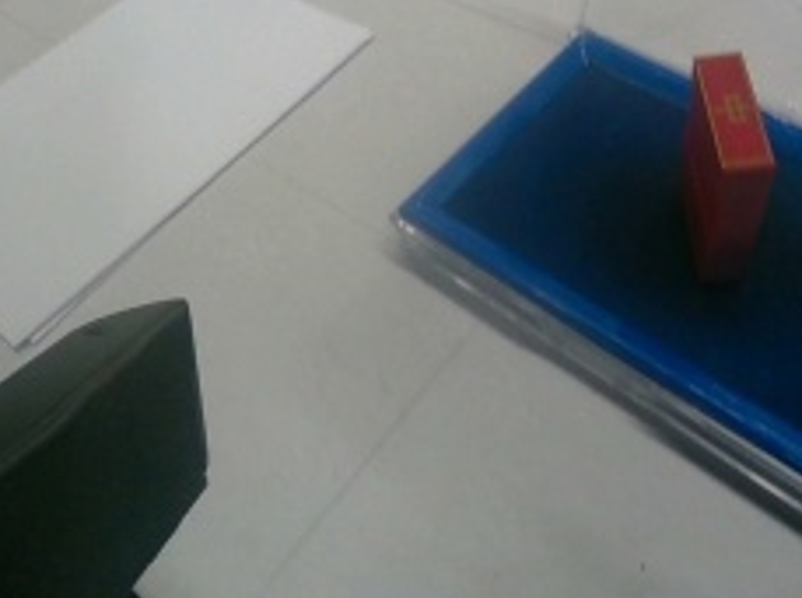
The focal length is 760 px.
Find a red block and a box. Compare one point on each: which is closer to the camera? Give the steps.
Red block: pixel (726, 166), depth ≈ 14.8 cm
Box: pixel (607, 333), depth ≈ 17.8 cm
Comparison: 14.8 < 17.8
Closer: red block
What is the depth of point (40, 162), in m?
0.256
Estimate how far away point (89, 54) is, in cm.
28.3
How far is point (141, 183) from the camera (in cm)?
24.5
